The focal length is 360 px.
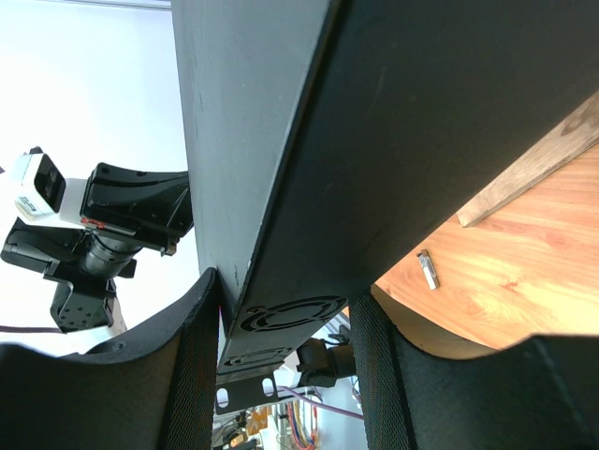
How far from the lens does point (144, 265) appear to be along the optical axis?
0.893 metres

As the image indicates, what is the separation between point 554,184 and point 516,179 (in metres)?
0.033

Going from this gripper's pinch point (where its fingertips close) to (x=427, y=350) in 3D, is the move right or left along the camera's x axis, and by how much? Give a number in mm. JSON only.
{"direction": "right", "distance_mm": 25}

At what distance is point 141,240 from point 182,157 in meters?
0.561

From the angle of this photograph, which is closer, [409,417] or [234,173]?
[409,417]

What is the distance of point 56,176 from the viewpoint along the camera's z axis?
1.089 feet

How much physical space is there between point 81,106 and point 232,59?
35.13 inches

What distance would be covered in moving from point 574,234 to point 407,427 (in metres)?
0.330

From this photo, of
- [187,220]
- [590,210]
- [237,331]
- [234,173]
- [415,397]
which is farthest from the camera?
[187,220]

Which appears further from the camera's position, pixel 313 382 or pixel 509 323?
pixel 313 382

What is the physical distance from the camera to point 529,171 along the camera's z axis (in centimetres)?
33.7

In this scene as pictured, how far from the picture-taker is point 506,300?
15.26 inches

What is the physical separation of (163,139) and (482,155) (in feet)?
2.939

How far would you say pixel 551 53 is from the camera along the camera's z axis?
47mm

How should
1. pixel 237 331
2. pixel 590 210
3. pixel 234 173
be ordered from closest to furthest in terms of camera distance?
pixel 234 173
pixel 237 331
pixel 590 210

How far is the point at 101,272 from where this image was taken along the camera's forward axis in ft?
1.366

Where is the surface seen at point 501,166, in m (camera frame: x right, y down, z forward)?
(0.038, -0.011, 0.066)

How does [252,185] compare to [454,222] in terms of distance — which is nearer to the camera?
[252,185]

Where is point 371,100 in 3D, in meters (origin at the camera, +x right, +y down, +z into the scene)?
(0.010, -0.016, 0.047)

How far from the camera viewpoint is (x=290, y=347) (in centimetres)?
17.9

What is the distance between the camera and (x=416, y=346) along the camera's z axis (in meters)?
0.068

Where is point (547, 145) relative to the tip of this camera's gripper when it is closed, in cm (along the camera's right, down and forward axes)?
(22.5, -8.9, 16.8)

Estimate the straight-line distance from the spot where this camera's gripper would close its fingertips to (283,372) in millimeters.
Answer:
577

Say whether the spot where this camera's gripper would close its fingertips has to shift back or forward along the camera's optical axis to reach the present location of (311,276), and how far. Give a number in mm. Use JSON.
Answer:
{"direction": "back", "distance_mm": 56}

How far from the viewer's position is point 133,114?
2.752 ft

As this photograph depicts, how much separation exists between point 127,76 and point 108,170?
58.5 centimetres

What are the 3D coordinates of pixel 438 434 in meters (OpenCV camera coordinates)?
(0.024, 0.035, 0.060)
